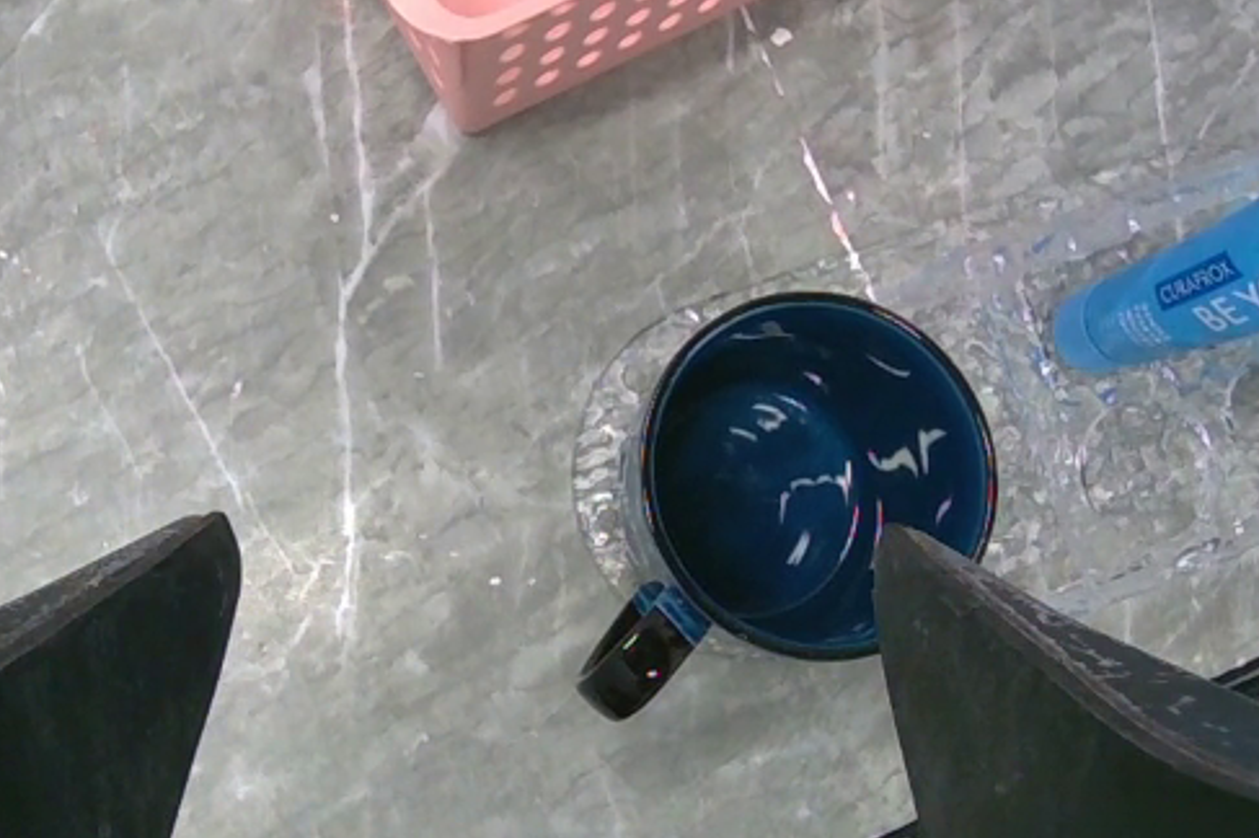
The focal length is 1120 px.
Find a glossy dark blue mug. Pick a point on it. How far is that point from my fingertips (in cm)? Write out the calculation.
Where the fingertips would meet: at (551, 547), depth ≈ 14.9 cm
Glossy dark blue mug: at (807, 446), depth ≈ 34.0 cm
Forward = object depth - fingertip depth = 34.0 - 14.9 = 19.1 cm
Right of the fingertips ≈ 7.0 cm
Down from the fingertips ≈ -0.8 cm
Total distance = √(forward² + right² + down²) = √(19.1² + 7.0² + (-0.8)²) = 20.4 cm
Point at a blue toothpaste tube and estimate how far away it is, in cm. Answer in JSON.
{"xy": [1218, 285], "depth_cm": 28.7}
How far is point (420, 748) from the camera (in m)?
0.333
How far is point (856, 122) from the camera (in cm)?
38.3
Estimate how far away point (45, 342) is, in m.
0.340
